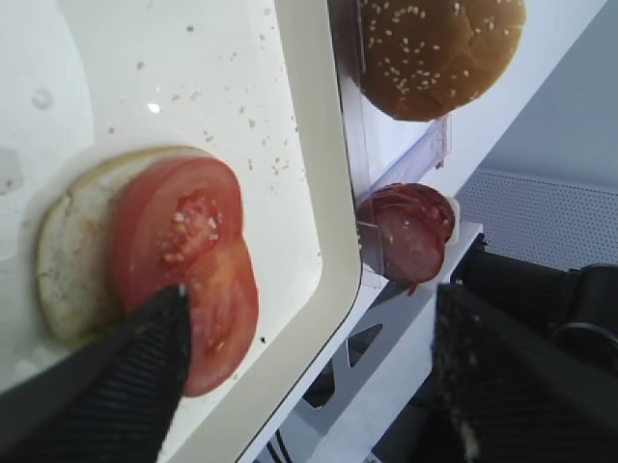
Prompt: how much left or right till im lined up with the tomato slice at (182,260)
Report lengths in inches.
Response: About 1.8 in left, I think.

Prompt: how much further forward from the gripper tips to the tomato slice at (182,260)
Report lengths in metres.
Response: I'd say 0.047 m.

